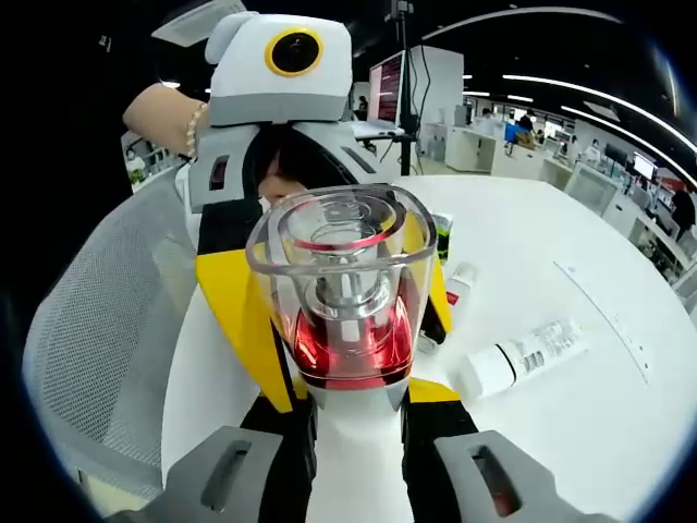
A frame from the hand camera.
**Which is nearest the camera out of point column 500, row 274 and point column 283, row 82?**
point column 283, row 82

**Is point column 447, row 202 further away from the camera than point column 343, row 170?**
yep

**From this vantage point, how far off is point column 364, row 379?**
approx. 63 mm

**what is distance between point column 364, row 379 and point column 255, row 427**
approx. 44 mm

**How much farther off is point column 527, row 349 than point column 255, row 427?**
approx. 97 mm

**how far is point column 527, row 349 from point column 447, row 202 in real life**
approx. 387 mm

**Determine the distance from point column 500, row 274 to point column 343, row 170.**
approx. 275 mm

